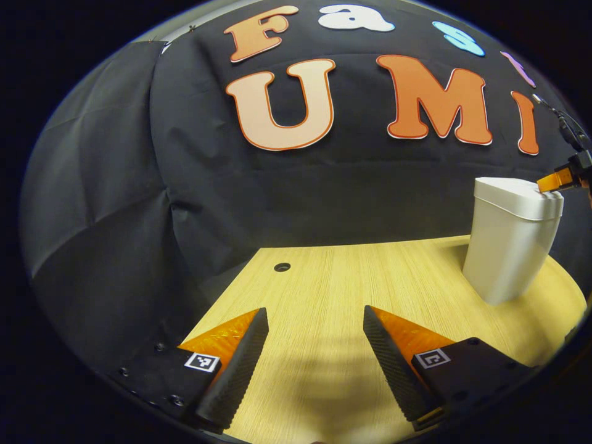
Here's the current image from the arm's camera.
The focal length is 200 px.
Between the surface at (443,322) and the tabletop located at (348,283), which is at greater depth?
The tabletop located at (348,283)
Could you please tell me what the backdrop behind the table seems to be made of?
Dark fabric
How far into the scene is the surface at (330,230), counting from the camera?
61.5 cm
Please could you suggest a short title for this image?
Two Grippers and a White Bin
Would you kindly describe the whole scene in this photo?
A wide-angle view shows a gripper with black and orange fingers over a light wood-grain table. A white container stands on the right, with another orange-tipped device touching its top. Behind the table, colorful cutout letters reading "Fast UMI" are fixed to a dark backdrop.
